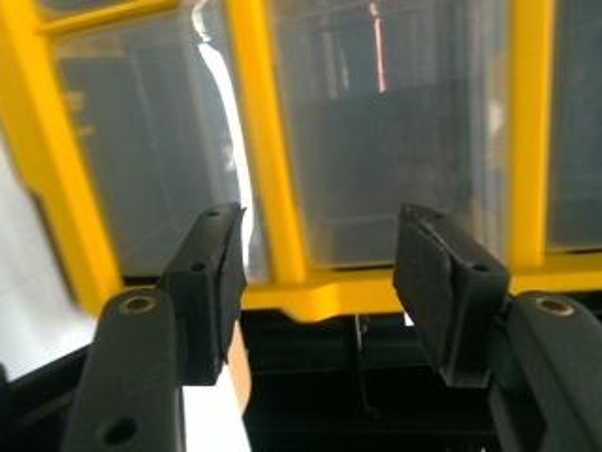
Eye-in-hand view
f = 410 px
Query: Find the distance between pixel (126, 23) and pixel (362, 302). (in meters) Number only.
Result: 0.149
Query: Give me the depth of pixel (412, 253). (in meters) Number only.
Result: 0.097
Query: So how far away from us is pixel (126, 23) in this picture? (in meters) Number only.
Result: 0.159
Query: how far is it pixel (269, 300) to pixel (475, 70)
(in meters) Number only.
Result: 0.120
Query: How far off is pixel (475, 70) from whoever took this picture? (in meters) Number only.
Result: 0.145
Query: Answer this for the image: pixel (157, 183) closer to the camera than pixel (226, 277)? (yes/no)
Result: No.
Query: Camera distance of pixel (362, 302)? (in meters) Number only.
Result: 0.177
